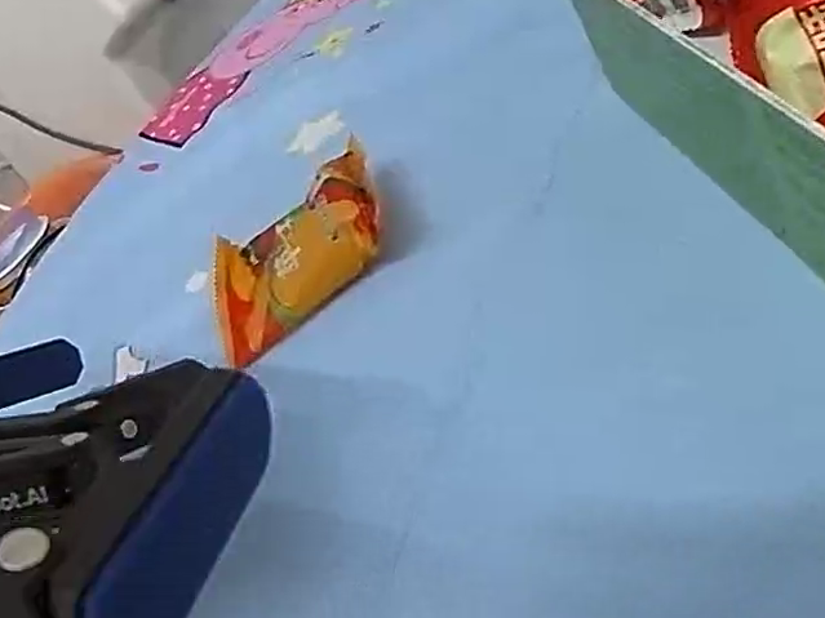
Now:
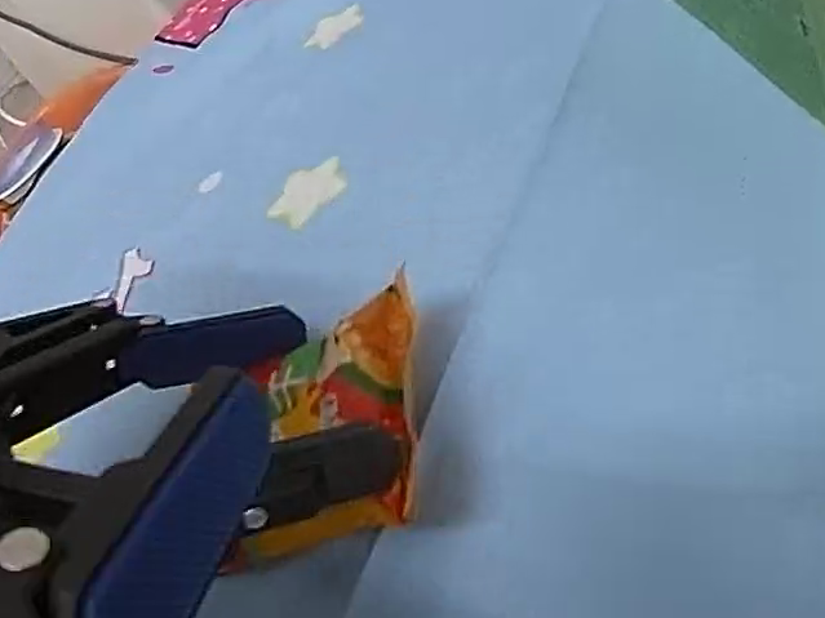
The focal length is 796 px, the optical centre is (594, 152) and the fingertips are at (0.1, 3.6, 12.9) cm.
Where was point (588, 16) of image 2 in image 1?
[557, 123]
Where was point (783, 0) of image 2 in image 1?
[736, 125]
